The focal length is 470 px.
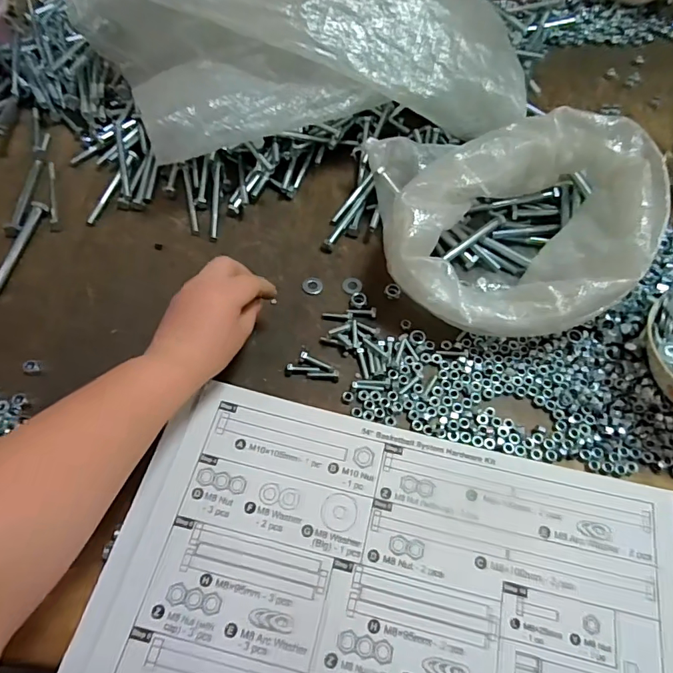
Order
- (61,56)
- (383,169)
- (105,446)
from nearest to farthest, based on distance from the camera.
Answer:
(105,446) < (383,169) < (61,56)

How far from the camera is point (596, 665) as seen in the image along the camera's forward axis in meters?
0.31

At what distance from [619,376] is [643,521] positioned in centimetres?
12.1

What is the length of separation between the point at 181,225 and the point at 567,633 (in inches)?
20.11

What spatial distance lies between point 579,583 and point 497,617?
6.7cm

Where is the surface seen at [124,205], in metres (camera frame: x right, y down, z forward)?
(-0.232, -0.142, 0.527)

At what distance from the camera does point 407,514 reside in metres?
0.36

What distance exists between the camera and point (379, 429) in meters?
0.40

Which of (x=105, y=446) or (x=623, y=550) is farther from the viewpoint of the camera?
(x=623, y=550)

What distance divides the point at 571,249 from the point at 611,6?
55.7 cm

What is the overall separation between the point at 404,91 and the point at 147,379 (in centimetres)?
38.3

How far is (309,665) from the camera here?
0.32 metres

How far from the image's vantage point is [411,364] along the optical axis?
432mm

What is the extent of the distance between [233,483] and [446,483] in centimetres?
17.2

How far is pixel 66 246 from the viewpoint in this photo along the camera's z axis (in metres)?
0.51

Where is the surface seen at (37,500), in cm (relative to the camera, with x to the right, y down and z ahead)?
(-17.0, 9.4, 26.7)

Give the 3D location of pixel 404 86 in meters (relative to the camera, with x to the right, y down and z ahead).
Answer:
(0.070, -0.254, 0.489)

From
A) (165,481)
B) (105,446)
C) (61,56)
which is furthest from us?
(61,56)

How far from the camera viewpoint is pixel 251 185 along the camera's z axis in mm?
531

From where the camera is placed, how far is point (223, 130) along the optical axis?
47.2 cm

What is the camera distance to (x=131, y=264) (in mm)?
502

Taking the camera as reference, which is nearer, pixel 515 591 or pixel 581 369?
pixel 515 591

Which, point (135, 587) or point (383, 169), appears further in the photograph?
point (383, 169)
